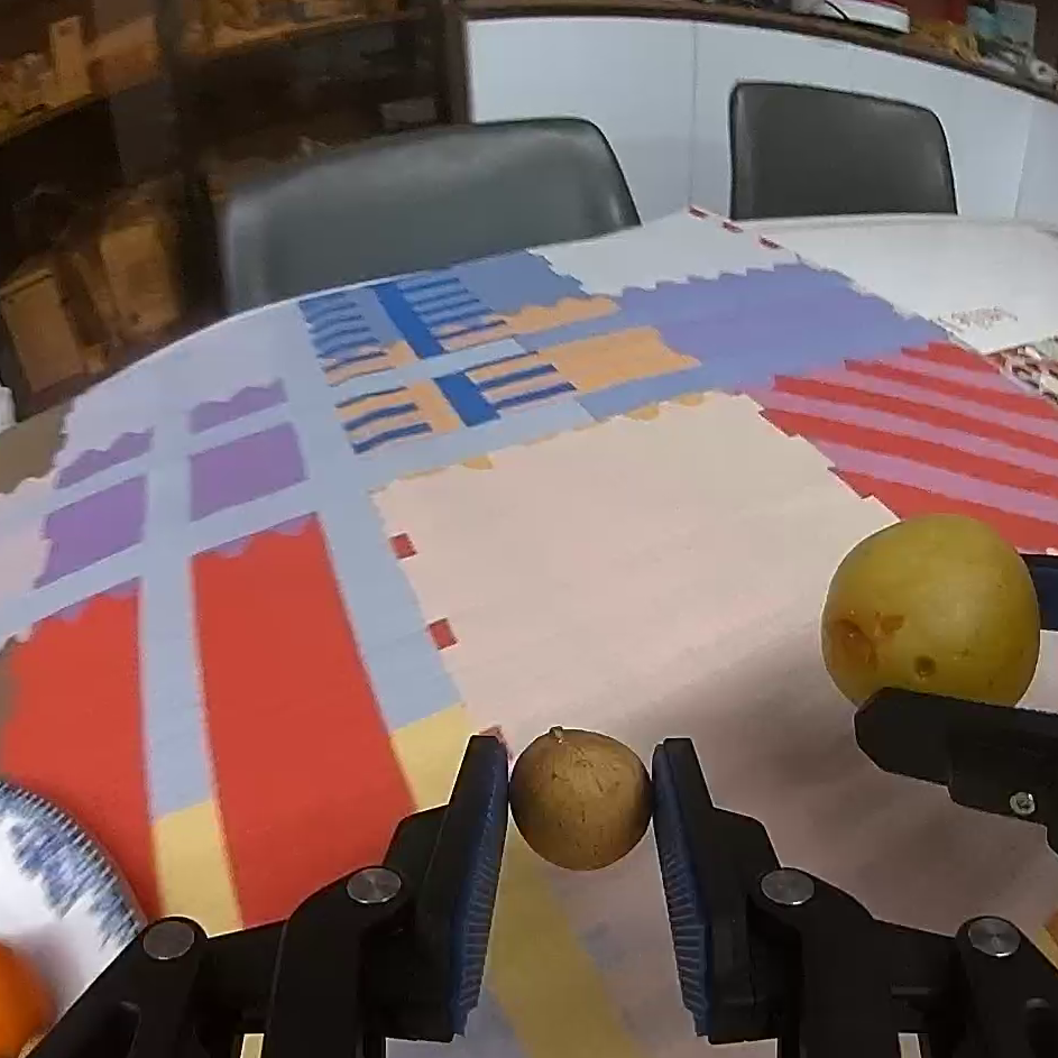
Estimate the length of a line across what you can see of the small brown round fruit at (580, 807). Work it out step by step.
Physical size ≈ 2.5 cm
Edges: (580, 729), (580, 871)
Size in the image = 871 - 729 = 142 px
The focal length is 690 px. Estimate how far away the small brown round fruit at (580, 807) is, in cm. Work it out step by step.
Distance from the camera = focal length × physical size / size in the image = 690 × 2.5 / 142 = 12.1 cm
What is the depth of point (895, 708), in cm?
12.4
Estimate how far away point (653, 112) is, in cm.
93.7
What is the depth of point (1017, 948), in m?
0.06
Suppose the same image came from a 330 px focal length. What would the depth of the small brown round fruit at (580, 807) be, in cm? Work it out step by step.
Distance from the camera = focal length × physical size / size in the image = 330 × 2.5 / 142 = 5.8 cm
